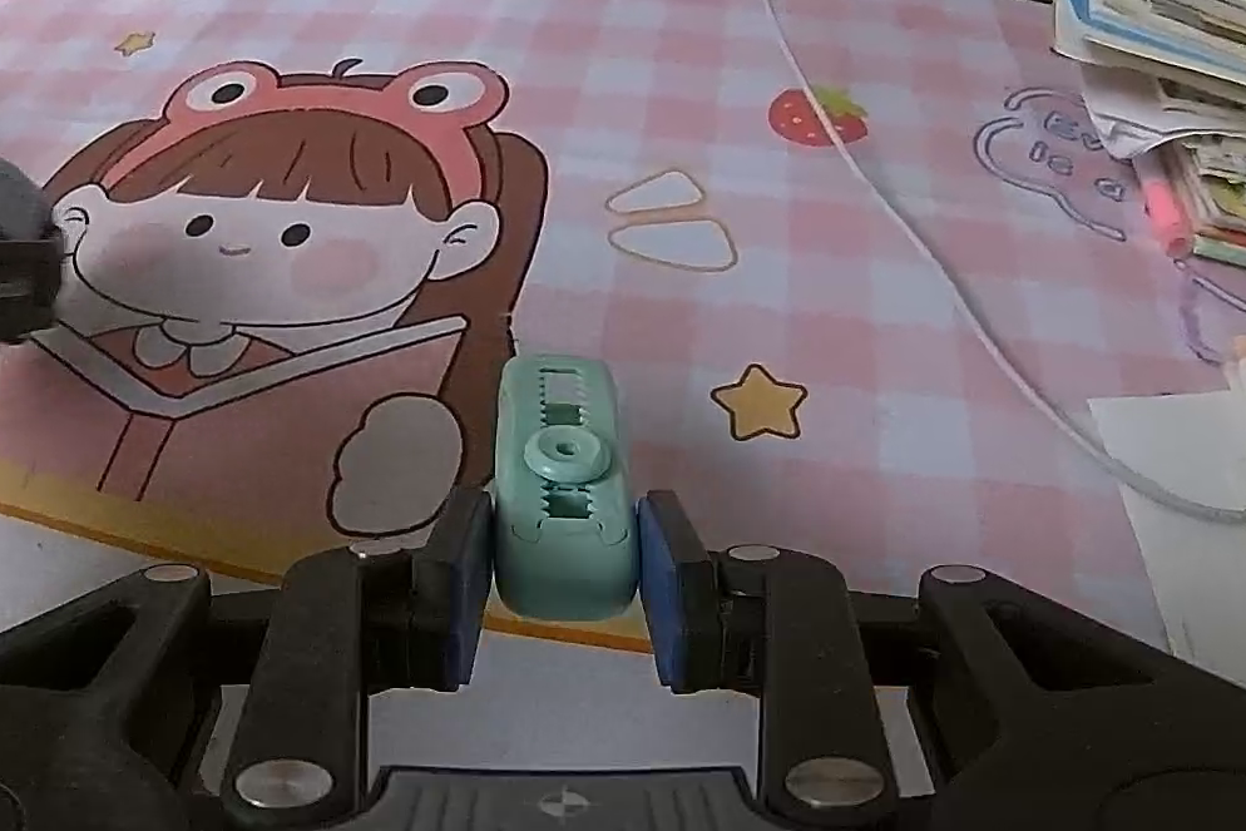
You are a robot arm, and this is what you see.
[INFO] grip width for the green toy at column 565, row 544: 2.0 centimeters
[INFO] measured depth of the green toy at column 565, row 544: 12.9 centimeters
